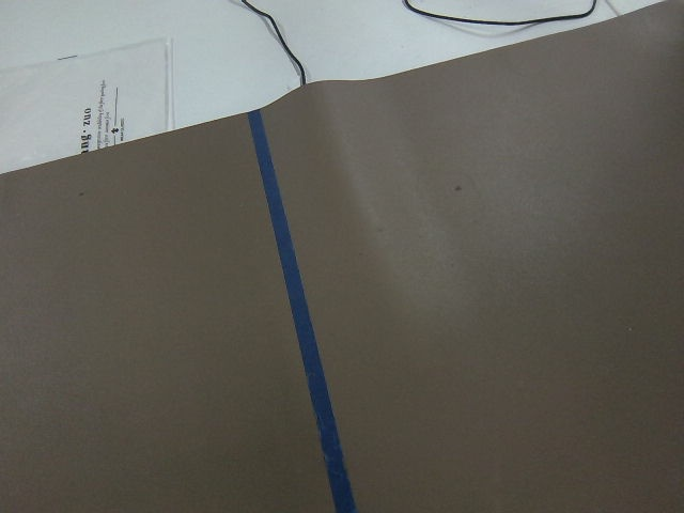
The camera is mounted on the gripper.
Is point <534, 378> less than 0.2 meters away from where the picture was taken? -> No
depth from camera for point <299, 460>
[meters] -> 0.262 meters
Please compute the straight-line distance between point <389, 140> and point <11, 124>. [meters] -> 0.449 meters
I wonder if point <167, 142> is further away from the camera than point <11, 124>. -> No
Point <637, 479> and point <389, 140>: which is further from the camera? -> Point <389, 140>
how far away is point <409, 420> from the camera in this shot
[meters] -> 0.266 meters
